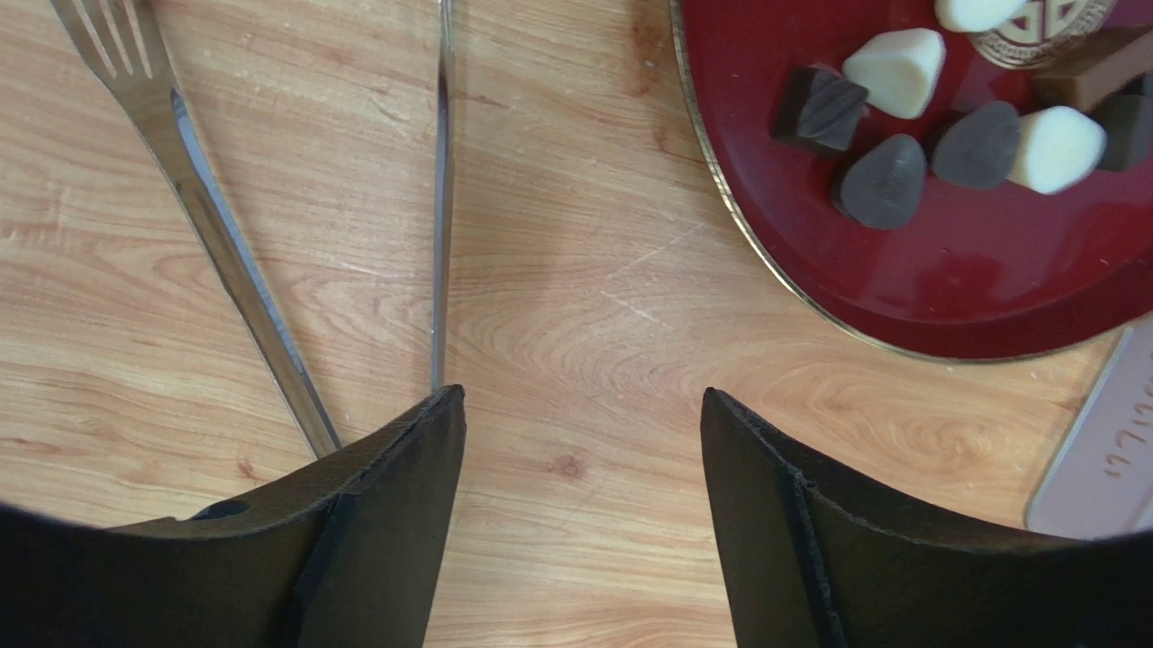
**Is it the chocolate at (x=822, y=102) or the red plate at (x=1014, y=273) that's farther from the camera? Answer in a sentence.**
Between the red plate at (x=1014, y=273) and the chocolate at (x=822, y=102), the one that lies farther from the camera is the red plate.

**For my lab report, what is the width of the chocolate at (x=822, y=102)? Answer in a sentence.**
For the chocolate at (x=822, y=102), the width is 2.8 cm.

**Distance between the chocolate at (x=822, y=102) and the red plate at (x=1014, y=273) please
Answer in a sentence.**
Measured point to point, the chocolate at (x=822, y=102) and the red plate at (x=1014, y=273) are 13.4 cm apart.

